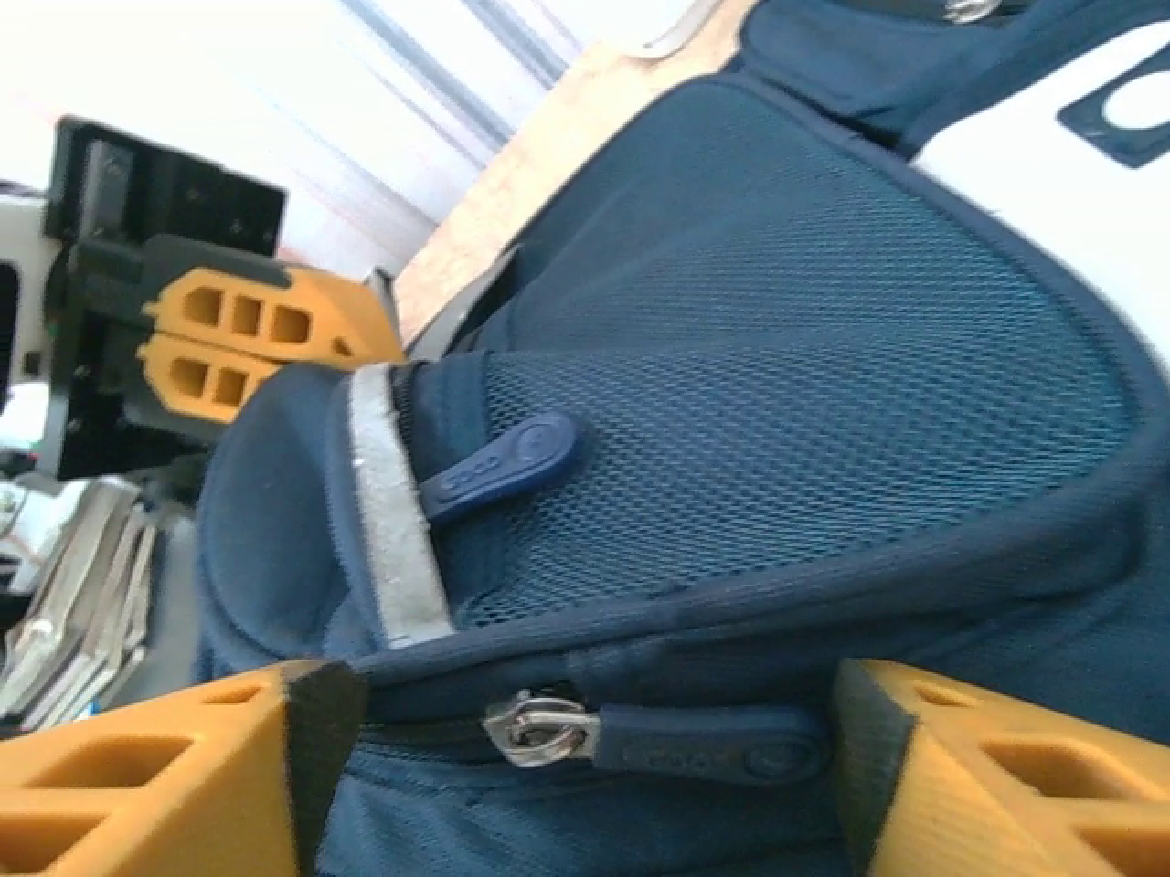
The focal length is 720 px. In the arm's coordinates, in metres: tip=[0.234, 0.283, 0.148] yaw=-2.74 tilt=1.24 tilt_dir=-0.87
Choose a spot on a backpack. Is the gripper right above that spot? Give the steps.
Backpack: at (777, 464)
Going straight down, the gripper lands at: (595, 707)
Error right in the image ≈ 0.029 m
Error up in the image ≈ 0.028 m
Image right, in the arm's axes = (cos(yaw), sin(yaw)) = (cos(-2.74), sin(-2.74)) = (-0.920, -0.391)
Image up, in the arm's axes = (-sin(yaw), cos(yaw)) = (0.391, -0.920)
Move = error right × image right + error up × image up = 0.029 × (-0.920, -0.391) + 0.028 × (0.391, -0.920) = (-0.016, -0.037) m
Goal = tip + move = (0.234, 0.283) + (-0.016, -0.037) = (0.218, 0.246) m
Distance to move = √((-0.016)² + (-0.037)²) = 0.040 m
Lined up (within 0.02 m)? 0.040 ≥ 0.02, so no
